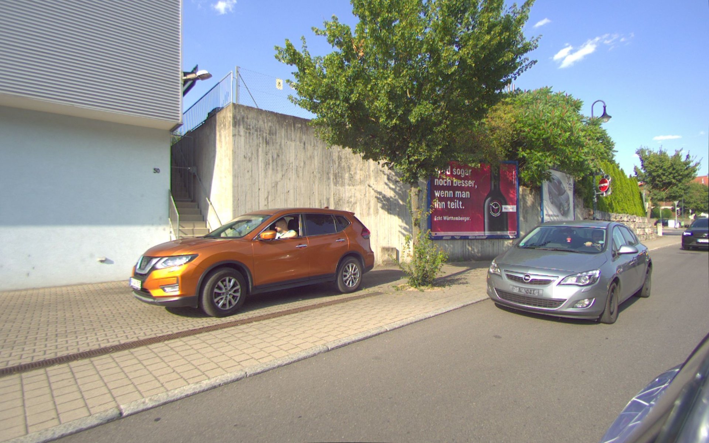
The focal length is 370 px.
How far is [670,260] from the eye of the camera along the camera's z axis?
12.9 m

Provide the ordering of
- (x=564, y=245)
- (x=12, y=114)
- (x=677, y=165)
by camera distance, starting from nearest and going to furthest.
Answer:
(x=564, y=245) < (x=12, y=114) < (x=677, y=165)

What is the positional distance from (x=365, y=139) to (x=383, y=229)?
470cm

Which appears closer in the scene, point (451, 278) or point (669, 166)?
point (451, 278)

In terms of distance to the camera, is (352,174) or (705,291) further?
(352,174)

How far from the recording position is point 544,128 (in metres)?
11.9

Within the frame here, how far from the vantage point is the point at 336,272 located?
7.05 metres

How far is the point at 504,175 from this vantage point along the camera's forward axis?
13354 mm

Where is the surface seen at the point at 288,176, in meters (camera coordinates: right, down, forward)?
(-1.75, -1.13, 10.45)

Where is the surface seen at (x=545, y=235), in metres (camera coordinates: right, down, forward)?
(3.97, 0.36, 7.44)

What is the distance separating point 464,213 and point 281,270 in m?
8.49

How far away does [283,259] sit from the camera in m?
6.22

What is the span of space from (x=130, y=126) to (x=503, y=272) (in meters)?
9.69

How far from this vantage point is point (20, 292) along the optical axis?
7.63 m

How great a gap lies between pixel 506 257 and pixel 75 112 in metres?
10.1

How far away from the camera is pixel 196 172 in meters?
11.5

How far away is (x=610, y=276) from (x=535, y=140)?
9.95m

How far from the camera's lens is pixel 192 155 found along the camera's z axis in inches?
477

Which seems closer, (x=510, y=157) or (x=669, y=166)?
(x=510, y=157)

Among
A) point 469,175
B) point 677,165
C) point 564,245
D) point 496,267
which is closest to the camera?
point 496,267

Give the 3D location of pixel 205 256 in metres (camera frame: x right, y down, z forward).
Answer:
(-2.08, 0.55, 5.27)

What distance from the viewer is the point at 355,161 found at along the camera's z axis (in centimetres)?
1179

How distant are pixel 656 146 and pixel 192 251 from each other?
4086 centimetres
